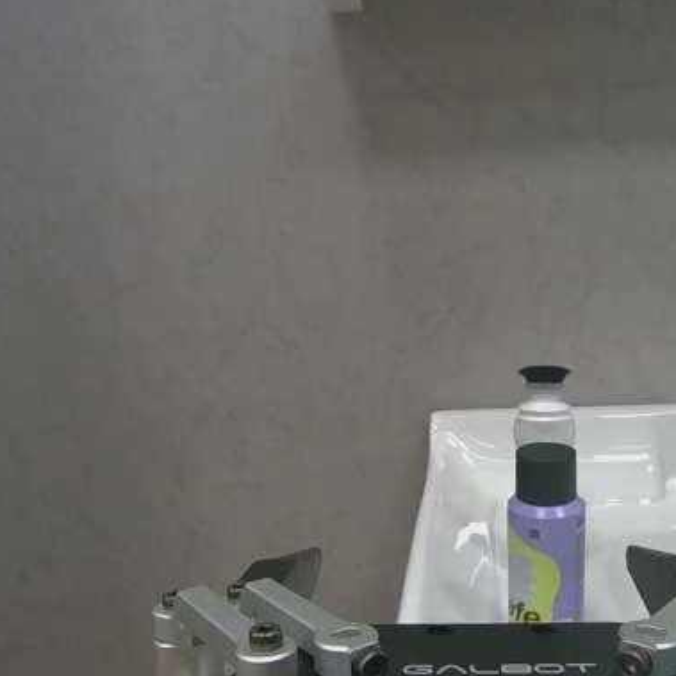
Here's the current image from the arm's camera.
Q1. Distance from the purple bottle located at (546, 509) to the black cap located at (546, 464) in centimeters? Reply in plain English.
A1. The distance of the black cap located at (546, 464) from the purple bottle located at (546, 509) is about 2.5 cm.

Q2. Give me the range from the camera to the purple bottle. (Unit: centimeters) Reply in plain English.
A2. Measured from the camera, the purple bottle is 38.9 cm away.

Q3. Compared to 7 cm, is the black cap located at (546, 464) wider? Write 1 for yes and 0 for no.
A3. 0

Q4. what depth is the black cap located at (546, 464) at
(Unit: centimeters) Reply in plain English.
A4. The distance between the camera and the black cap located at (546, 464) comes out to 39.0 cm.

